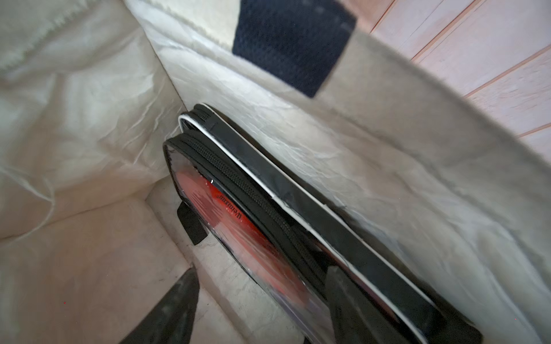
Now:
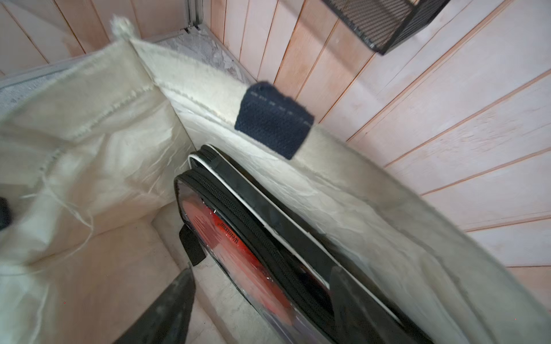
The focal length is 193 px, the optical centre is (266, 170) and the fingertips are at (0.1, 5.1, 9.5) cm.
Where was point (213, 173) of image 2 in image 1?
[208, 136]
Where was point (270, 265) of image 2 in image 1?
[280, 241]
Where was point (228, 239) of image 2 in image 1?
[229, 213]
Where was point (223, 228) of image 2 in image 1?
[222, 201]
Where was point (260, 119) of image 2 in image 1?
[271, 28]
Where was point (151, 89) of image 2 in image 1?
[111, 1]
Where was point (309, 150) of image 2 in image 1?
[343, 79]
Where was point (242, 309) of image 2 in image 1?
[247, 288]
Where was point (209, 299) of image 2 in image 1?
[212, 279]
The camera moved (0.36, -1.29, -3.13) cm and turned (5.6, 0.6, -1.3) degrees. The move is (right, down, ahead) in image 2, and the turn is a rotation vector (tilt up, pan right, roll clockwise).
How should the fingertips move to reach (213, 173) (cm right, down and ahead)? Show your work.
Match in image 1: (208, 136)
Lens distortion: small
With the camera's turn undone = (208, 136) rotated by (-5.6, -0.6, 1.3) degrees = (207, 154)
Disparity in y = 154 - 173 = -19 px
Pixels from centre = 154 - 170 = -16 px
Depth = (focal length * move down - pixels from centre * move ahead) / disparity = (193 * (-1.29) - (-16) * (-3.13)) / (-19) = (-248.97 - 50.08) / (-19) = -299.05 / (-19) = 15.7 cm
Right of the camera = (x - centre x) * depth / focal length = (213 - 266) * 15.7 / 193 = -4.3 cm
Down from the camera = (y - centre y) * depth / focal length = (173 - 170) * 15.7 / 193 = 0.2 cm
Offset = (right, down, depth) - fingertips = (-4.3, 0.2, 15.7) - (0.1, 5.1, 9.5) = (-4.4, -4.9, 6.2) cm
Between the fingers? no
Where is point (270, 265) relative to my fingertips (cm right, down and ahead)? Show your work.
Match in image 1: (280, 241)
Lens distortion: small
With the camera's turn undone = (280, 241) rotated by (-5.6, -0.6, 1.3) degrees = (277, 264)
Disparity in x = 277 - 270 = 7 px, too small to triangulate
Depth by eye ≈ 15.1 cm
Right of the camera ≈ 0.3 cm
Down from the camera ≈ 6.9 cm
Offset = (right, down, depth) - fingertips = (0.3, 6.9, 15.1) - (0.1, 5.1, 9.5) = (0.2, 1.8, 5.6) cm
Between the fingers? no
